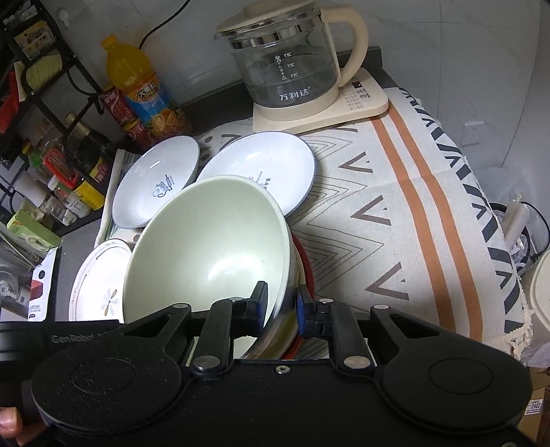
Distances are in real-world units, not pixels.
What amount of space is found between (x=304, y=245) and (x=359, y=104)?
0.23 metres

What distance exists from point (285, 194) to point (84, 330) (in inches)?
10.72

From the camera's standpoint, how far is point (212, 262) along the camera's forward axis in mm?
203

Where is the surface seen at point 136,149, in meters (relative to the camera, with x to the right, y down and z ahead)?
(-0.330, -0.176, 0.495)

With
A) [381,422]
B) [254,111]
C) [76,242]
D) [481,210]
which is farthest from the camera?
[76,242]

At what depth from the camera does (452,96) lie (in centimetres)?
49.3

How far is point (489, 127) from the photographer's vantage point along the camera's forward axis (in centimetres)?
56.4

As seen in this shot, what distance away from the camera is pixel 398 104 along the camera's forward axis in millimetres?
350

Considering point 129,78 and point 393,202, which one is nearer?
point 393,202

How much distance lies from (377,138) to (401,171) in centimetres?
7.0

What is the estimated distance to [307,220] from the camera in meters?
0.30

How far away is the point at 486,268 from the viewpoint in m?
0.20

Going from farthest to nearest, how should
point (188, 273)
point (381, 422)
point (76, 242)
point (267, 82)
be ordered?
point (76, 242)
point (267, 82)
point (188, 273)
point (381, 422)

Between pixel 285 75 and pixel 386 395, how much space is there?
0.35 m

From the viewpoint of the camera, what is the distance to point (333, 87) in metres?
0.34

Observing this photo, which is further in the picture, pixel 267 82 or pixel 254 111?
pixel 254 111

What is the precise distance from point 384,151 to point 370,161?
0.03 meters

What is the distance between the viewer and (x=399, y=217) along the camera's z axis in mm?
261

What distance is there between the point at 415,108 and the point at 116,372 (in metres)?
0.45

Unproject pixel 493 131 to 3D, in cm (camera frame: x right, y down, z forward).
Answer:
(68.3, -31.0, 57.5)

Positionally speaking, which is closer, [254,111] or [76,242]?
[254,111]

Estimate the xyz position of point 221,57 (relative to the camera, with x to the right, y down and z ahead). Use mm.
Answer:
(-120, -335, 417)

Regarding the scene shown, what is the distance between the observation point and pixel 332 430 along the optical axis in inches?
1.43
